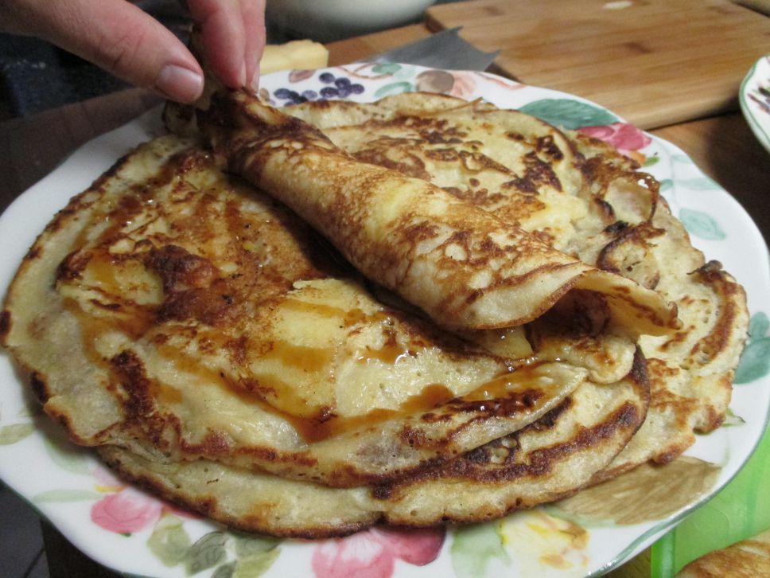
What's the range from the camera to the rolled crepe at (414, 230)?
roughly 11.5 in

